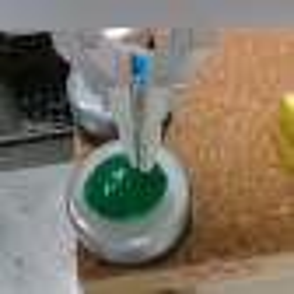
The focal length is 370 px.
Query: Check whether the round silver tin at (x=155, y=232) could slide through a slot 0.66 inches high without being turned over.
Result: No.
